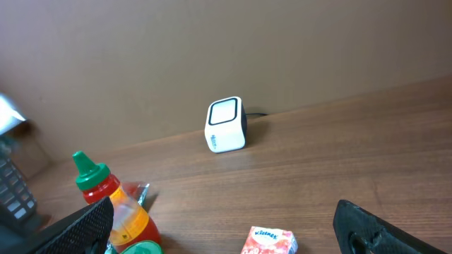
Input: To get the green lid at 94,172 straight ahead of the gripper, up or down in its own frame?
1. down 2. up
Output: 1.
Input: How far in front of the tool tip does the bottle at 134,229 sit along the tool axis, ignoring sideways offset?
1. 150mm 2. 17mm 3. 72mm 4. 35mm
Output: 1.
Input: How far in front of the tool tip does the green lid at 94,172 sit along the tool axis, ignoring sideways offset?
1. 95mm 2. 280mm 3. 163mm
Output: 3.
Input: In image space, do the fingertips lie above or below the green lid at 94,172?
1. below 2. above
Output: 1.
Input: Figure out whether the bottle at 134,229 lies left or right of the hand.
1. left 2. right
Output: 1.
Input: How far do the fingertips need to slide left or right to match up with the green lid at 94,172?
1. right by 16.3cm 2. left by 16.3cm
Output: 2.
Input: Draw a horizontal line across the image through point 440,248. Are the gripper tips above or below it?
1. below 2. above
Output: 2.
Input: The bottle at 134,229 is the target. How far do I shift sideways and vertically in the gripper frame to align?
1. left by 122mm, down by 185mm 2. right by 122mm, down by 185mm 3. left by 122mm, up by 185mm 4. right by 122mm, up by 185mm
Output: 1.
